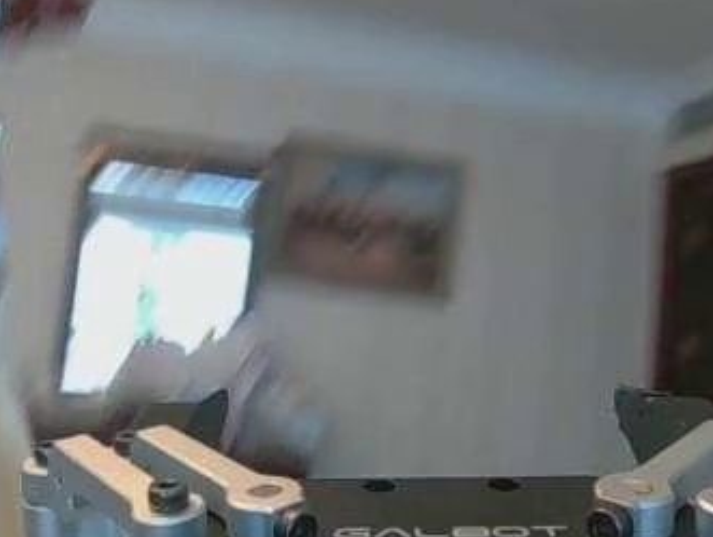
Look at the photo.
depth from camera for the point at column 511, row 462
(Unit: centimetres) Roughly 366.0 centimetres from the viewpoint.
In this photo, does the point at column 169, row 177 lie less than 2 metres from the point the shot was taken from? No
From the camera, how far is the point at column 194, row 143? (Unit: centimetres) I'd say 337.1 centimetres.
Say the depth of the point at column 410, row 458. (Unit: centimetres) Depth: 355.9 centimetres.
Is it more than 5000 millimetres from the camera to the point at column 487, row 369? No
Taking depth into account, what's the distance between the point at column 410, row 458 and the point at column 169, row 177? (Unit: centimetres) 150.1 centimetres or so.
